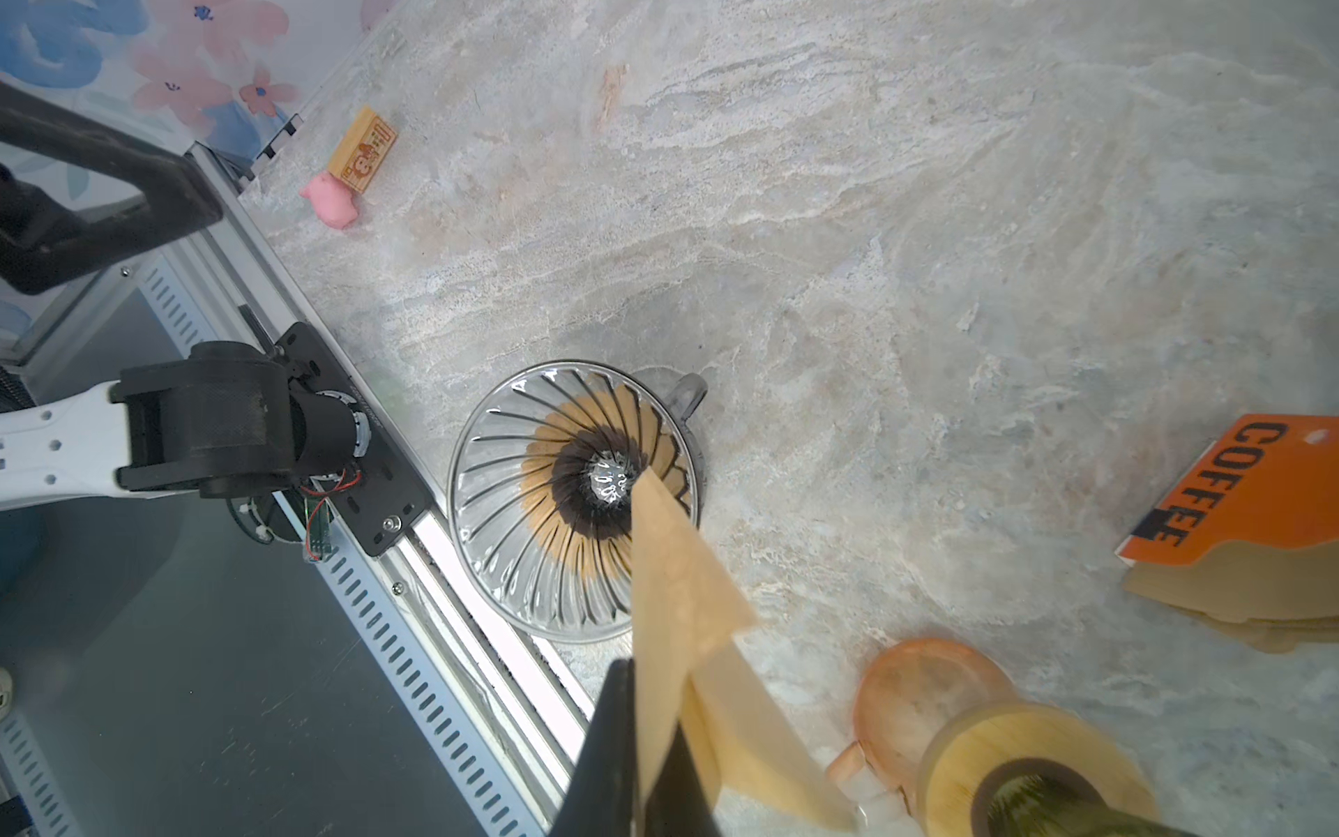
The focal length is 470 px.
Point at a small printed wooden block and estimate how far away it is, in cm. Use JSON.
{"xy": [365, 146], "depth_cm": 39.8}
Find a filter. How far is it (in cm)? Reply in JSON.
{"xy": [565, 434], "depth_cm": 24.2}
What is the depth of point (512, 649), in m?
0.38
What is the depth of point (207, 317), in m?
0.44
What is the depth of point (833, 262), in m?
0.35
